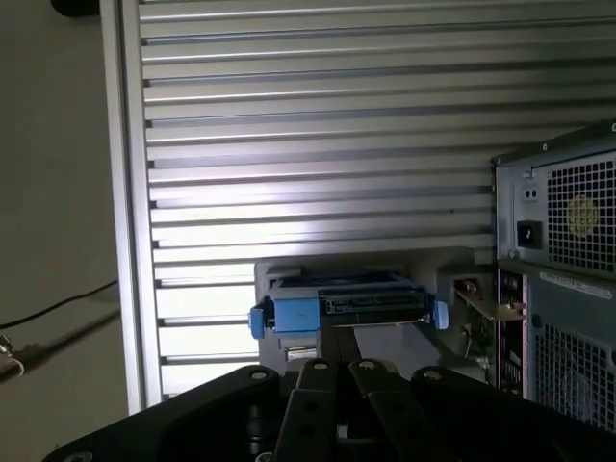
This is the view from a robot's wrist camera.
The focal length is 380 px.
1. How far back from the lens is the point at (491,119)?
around 37.1cm
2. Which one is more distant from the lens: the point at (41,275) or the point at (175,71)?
the point at (41,275)
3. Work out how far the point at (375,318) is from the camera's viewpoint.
around 22.7cm
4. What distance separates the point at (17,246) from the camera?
around 113.1cm
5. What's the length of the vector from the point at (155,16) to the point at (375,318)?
around 35.6cm
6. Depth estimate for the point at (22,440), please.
around 114.9cm
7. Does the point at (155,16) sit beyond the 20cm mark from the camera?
yes
